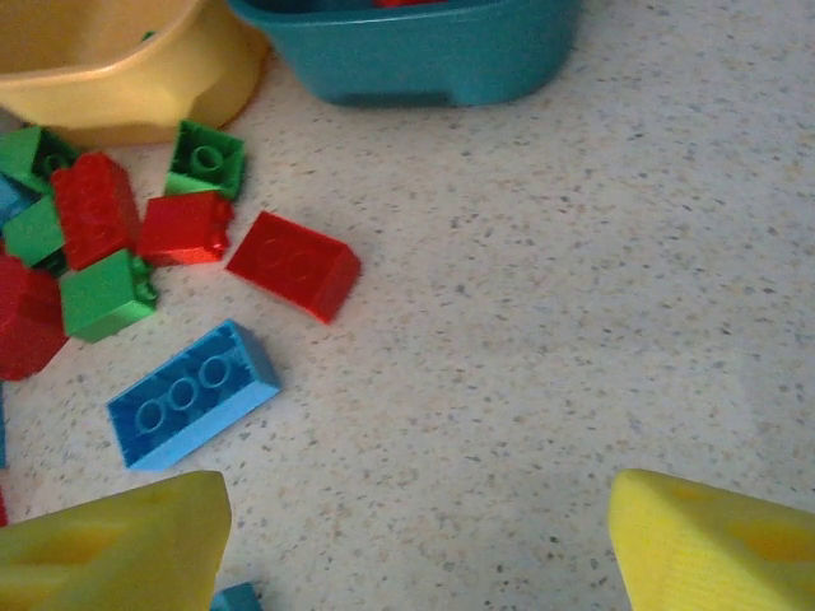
- Shifting the gripper to the camera's right: is that moving closer to the red lego at pixel column 294, row 264?
- No.
- After spinning the image half a turn, is the blue lego at pixel column 191, row 392 on the right-hand side?
- Yes.
